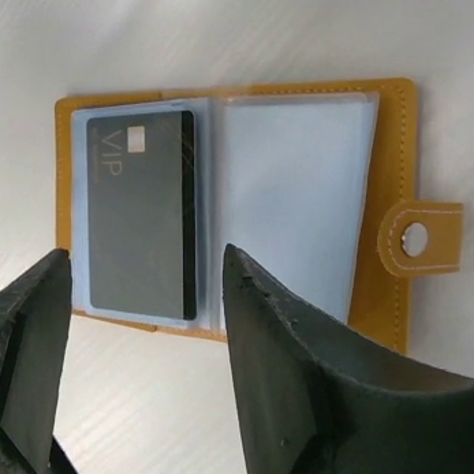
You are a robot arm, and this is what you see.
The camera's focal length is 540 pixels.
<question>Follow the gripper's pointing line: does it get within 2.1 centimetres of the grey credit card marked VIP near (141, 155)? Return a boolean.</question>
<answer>false</answer>
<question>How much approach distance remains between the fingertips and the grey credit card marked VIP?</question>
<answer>approximately 7.7 centimetres</answer>
